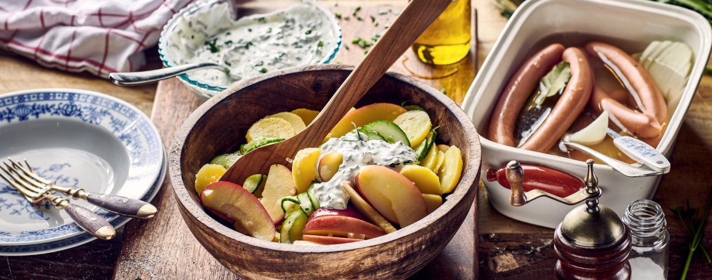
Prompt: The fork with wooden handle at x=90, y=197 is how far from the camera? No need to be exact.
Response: 0.96 metres.

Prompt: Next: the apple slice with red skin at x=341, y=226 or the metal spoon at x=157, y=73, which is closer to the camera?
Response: The apple slice with red skin.

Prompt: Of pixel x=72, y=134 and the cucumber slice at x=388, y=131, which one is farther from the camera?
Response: Pixel x=72, y=134.

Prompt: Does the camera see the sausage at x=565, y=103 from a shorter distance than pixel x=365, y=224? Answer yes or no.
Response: No.

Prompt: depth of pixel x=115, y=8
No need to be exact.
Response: 1.28 metres.

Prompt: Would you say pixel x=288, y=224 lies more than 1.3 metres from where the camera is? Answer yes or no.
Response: No.

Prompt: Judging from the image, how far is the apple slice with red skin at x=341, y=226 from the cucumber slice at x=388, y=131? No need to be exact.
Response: 0.14 metres.

